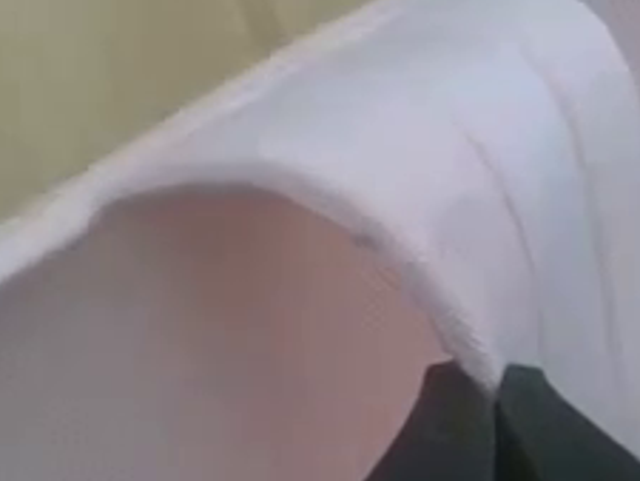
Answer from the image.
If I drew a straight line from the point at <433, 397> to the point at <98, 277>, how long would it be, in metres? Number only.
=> 0.079
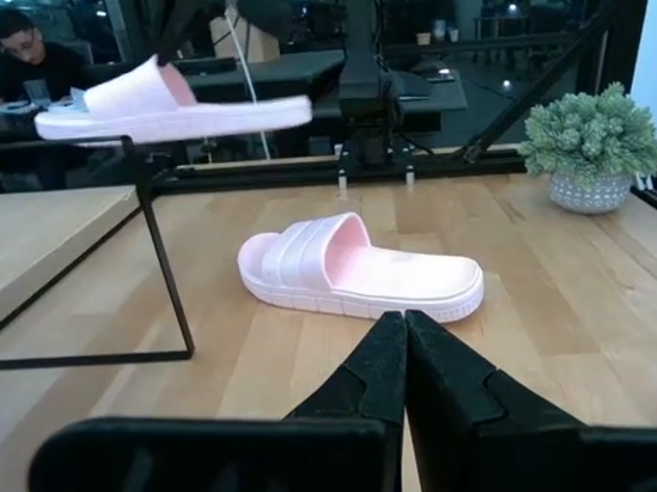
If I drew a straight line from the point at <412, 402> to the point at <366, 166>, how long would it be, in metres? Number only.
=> 0.658
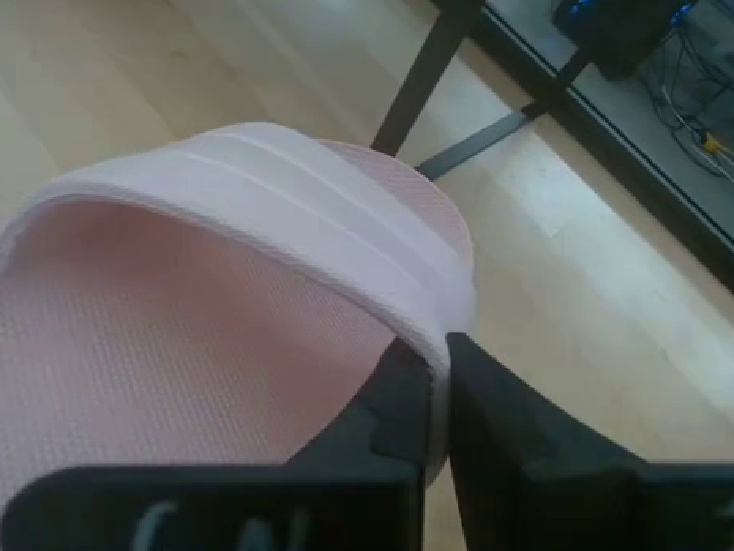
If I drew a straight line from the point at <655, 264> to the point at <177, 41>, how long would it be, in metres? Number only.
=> 0.298
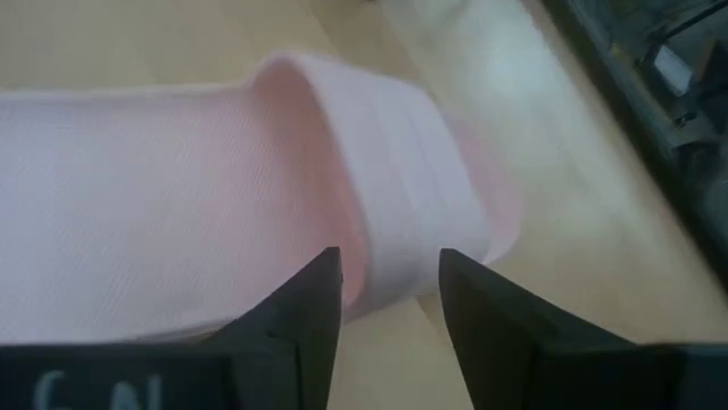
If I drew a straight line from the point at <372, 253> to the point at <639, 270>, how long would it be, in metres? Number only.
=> 0.294
